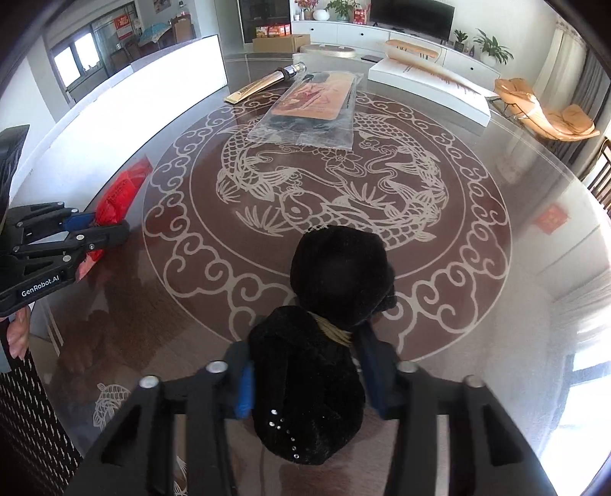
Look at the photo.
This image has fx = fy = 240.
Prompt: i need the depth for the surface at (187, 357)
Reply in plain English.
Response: From the lens, the surface at (187, 357) is about 12.0 centimeters away.

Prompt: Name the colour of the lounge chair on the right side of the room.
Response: Tan or light orange-brown

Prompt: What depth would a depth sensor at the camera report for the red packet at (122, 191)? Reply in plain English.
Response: From the viewpoint of this photo, the red packet at (122, 191) is 13.6 centimeters away.

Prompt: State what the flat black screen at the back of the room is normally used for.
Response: Watching programmes or videos

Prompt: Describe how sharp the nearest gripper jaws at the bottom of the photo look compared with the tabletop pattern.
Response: The gripper jaws look blurred, while the tabletop pattern is clearer.

